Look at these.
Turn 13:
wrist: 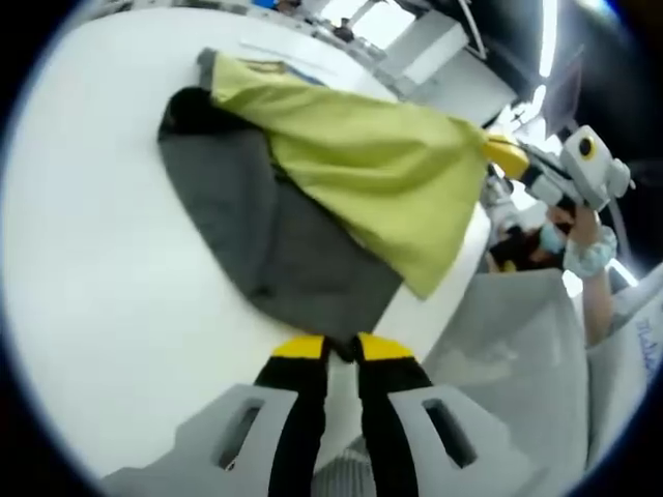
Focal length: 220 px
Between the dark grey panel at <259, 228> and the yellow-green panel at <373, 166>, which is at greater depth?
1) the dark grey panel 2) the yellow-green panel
2
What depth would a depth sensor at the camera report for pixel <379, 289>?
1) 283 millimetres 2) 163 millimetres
2
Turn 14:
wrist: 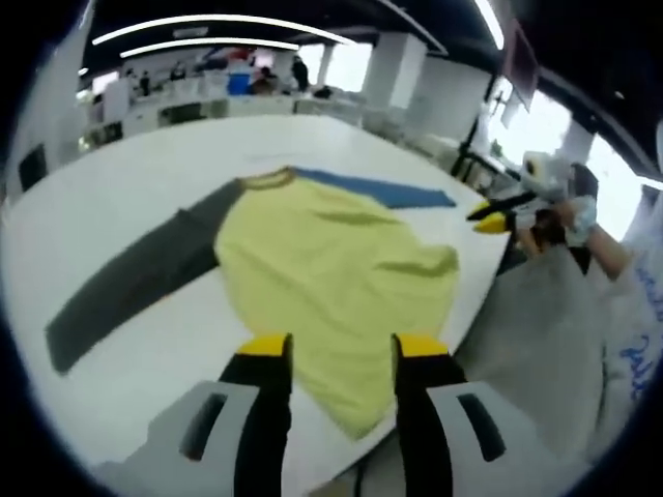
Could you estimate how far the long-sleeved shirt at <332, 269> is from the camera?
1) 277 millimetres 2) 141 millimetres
1
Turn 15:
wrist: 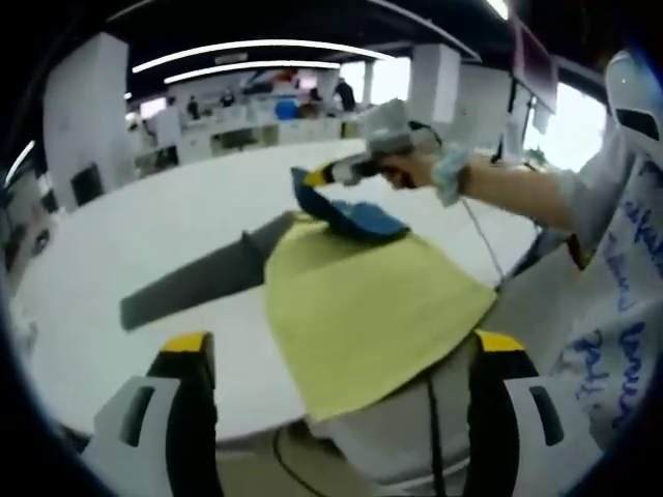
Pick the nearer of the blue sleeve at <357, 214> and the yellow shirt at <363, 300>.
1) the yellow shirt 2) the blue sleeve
1
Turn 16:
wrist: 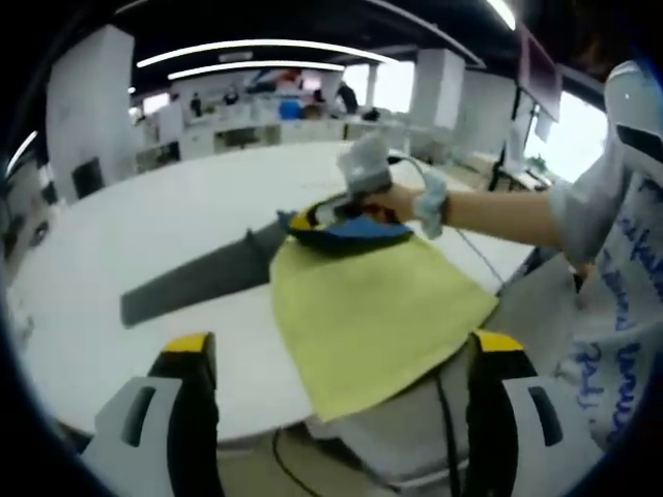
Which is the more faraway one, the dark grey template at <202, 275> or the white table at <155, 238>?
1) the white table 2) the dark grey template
1
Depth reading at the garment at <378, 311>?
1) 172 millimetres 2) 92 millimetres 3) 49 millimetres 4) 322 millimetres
4
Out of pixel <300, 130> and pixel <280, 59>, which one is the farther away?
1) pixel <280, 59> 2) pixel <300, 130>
1
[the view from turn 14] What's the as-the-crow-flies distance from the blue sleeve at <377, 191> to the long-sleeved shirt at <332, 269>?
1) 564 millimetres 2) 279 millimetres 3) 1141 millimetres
2
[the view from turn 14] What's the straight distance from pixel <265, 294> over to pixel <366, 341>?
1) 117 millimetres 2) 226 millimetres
1
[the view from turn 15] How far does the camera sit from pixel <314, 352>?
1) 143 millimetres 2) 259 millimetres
2
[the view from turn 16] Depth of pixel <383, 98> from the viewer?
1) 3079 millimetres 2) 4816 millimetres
2
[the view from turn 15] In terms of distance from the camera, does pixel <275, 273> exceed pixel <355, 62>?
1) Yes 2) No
2
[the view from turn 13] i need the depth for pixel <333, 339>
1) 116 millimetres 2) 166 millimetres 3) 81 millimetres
1
